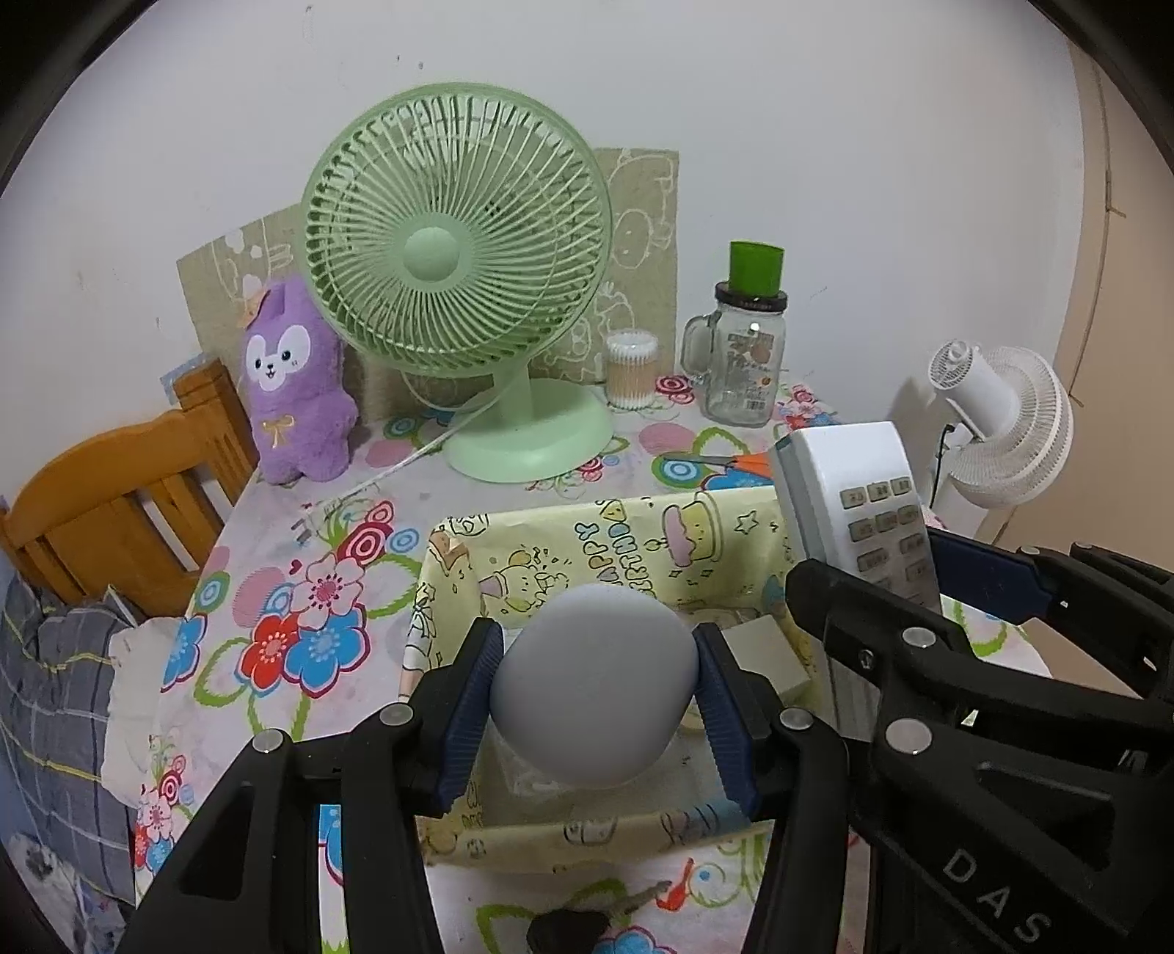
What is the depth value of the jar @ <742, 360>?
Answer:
Close to 40.6 cm.
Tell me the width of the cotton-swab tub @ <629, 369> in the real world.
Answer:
roughly 5.8 cm
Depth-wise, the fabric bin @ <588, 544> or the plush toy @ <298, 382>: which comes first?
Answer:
The fabric bin is closer.
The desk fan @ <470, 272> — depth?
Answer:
24.0 cm, roughly.
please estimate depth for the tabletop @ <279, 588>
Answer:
Maybe 31.4 cm.
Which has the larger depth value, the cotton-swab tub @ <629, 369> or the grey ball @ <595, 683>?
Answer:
The cotton-swab tub is further away.
